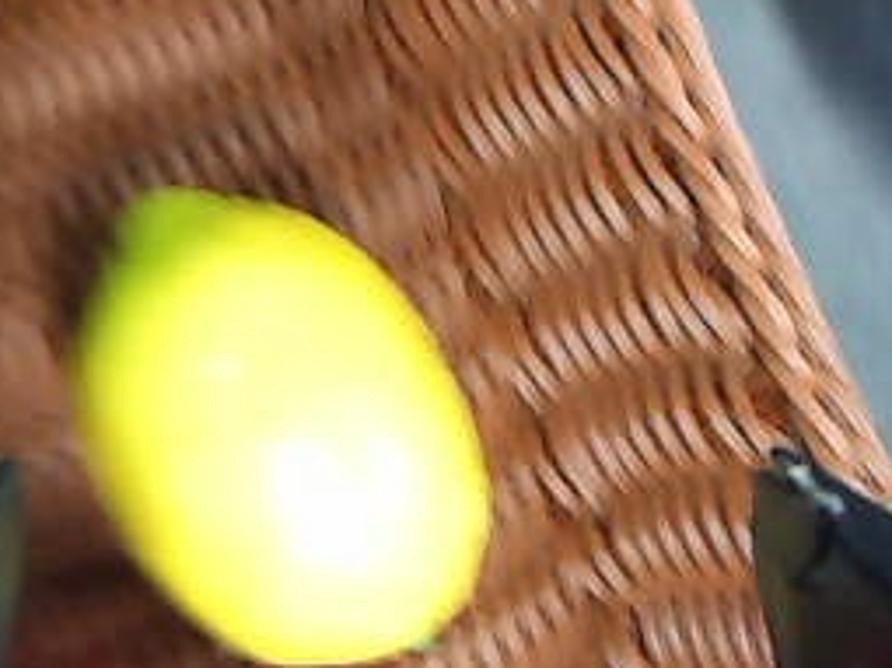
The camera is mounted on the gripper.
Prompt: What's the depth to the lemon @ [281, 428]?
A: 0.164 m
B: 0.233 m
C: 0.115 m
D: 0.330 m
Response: B

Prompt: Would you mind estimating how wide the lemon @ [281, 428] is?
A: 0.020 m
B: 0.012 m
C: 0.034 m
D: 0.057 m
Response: D

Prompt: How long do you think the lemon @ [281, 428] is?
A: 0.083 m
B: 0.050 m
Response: A

